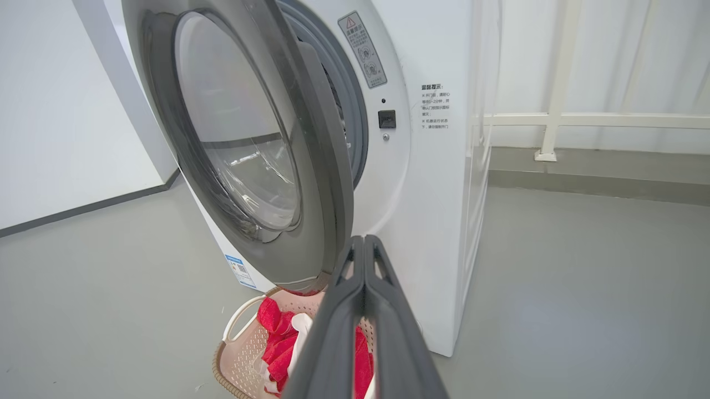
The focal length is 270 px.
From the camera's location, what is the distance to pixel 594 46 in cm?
90.6

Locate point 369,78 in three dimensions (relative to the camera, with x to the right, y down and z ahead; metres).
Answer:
(0.020, -0.176, 0.334)

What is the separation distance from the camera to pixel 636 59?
861 millimetres

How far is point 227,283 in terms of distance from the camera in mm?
879

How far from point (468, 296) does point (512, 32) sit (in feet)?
3.257

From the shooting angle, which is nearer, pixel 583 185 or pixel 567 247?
pixel 567 247

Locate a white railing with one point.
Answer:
(555, 119)

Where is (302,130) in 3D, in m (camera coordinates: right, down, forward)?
(-0.039, -0.072, 0.213)

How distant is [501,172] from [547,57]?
1.459ft

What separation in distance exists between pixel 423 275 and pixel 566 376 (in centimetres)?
35.8

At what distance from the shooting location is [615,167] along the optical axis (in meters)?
0.962

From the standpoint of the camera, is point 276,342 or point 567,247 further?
point 567,247

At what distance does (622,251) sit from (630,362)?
1.209 ft

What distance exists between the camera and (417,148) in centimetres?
33.1

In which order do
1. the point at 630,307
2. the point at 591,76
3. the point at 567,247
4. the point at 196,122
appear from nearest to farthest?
the point at 196,122 < the point at 630,307 < the point at 567,247 < the point at 591,76

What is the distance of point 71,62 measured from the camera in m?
1.373

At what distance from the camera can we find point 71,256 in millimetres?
1218

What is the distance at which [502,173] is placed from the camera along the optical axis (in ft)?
3.570
